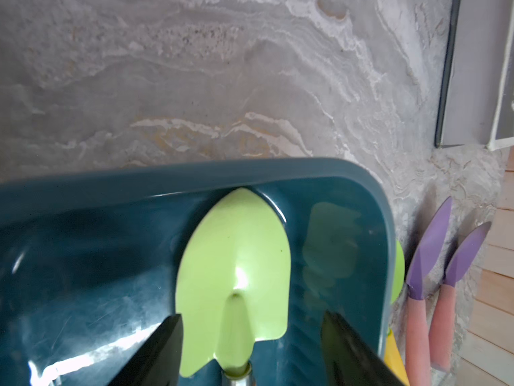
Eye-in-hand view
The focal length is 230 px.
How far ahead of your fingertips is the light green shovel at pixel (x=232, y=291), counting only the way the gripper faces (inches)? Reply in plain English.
For the fingertips to be even with the light green shovel at pixel (x=232, y=291), the arm must advance 1.3 in.
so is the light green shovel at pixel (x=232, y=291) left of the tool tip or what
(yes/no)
Yes
